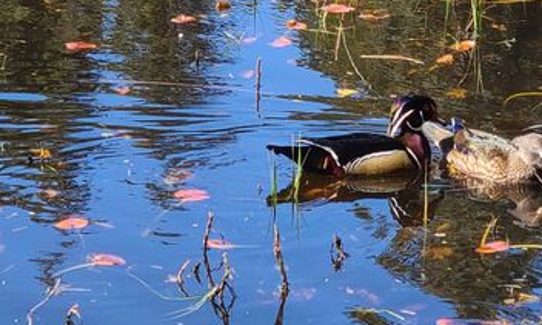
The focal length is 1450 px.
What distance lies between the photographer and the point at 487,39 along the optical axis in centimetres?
1028

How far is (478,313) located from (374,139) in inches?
78.8

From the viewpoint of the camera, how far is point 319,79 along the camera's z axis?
9.38 m

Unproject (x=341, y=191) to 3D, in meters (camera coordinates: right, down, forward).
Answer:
(0.39, 0.16, 8.04)

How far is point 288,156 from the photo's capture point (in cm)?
783

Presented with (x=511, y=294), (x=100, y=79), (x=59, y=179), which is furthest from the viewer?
(x=100, y=79)

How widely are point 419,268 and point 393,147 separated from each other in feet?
4.90

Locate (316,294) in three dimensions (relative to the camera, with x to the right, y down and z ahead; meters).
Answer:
(0.20, 0.59, 6.42)

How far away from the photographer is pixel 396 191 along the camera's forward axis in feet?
26.7

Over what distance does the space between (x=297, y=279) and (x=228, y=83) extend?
2.79m

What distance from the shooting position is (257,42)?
396 inches

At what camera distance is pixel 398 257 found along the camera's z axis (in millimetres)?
6947

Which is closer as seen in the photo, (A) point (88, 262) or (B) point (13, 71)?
(A) point (88, 262)

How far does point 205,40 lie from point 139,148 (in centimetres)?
213

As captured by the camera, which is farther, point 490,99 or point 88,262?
point 490,99

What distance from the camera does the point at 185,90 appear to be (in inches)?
355

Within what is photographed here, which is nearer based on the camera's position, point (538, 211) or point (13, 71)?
point (538, 211)

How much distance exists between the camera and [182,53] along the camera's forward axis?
9.78 meters

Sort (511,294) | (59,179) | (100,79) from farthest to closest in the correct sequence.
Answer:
1. (100,79)
2. (59,179)
3. (511,294)

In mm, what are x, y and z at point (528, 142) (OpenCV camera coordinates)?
(1423, -110, 7964)

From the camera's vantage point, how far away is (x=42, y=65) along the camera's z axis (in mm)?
9435

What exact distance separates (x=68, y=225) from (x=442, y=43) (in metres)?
3.98

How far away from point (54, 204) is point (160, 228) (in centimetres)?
61
